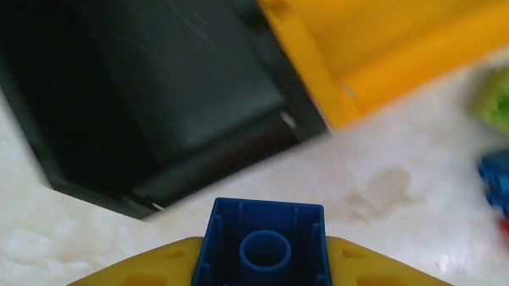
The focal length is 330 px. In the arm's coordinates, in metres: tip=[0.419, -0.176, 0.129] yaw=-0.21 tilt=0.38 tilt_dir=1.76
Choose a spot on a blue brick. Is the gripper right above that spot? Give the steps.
Blue brick: at (261, 280)
Where the gripper would land: (261, 256)
Offset right in the picture: about 0.004 m
Offset up in the picture: about 0.006 m, ignoring height (the point only appears below the landing spot because of the viewpoint)
Picture right, in the arm's axes = (cos(yaw), sin(yaw)) = (cos(-0.21), sin(-0.21)) = (0.978, -0.208)
Picture up, in the arm's axes = (-sin(yaw), cos(yaw)) = (0.208, 0.978)
Move = offset right * picture right + offset up * picture up = 0.004 * (0.978, -0.208) + 0.006 * (0.208, 0.978) = (0.005, 0.005) m
Goal = tip + move = (0.419, -0.176) + (0.005, 0.005) = (0.424, -0.171) m
Length of the move = sqrt(0.005^2 + 0.005^2) = 0.007 m
Lined up (within 0.02 m)? 0.007 < 0.02, so yes
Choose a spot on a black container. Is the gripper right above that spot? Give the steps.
Black container: at (148, 81)
Where the gripper would land: (261, 256)
Offset right in the picture: about -0.090 m
Offset up in the picture: about 0.056 m
Picture right, in the arm's axes = (cos(yaw), sin(yaw)) = (cos(-0.21), sin(-0.21)) = (0.978, -0.208)
Picture up, in the arm's axes = (-sin(yaw), cos(yaw)) = (0.208, 0.978)
Move = offset right * picture right + offset up * picture up = -0.090 * (0.978, -0.208) + 0.056 * (0.208, 0.978) = (-0.076, 0.073) m
Goal = tip + move = (0.419, -0.176) + (-0.076, 0.073) = (0.343, -0.103) m
Length of the move = sqrt((-0.076)^2 + 0.073^2) = 0.105 m
Lined up (within 0.02 m)? 0.105 >= 0.02, so no
